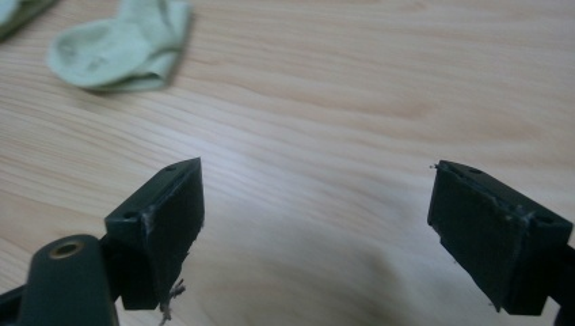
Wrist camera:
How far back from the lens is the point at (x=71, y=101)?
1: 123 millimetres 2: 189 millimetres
2
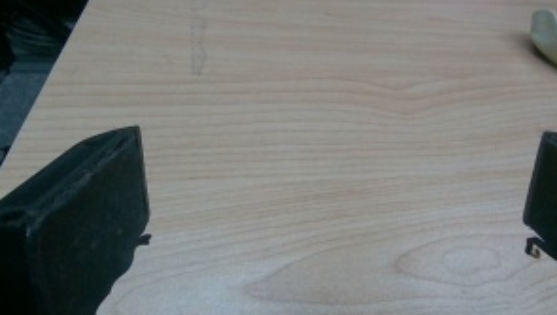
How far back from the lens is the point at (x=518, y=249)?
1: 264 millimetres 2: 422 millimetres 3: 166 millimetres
3
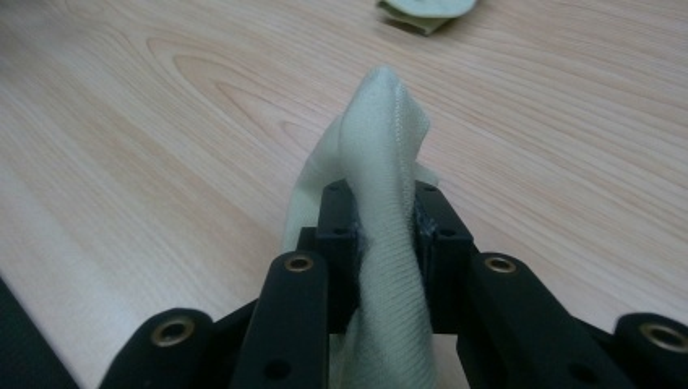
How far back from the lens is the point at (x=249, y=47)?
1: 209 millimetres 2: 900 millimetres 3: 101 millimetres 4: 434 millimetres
1
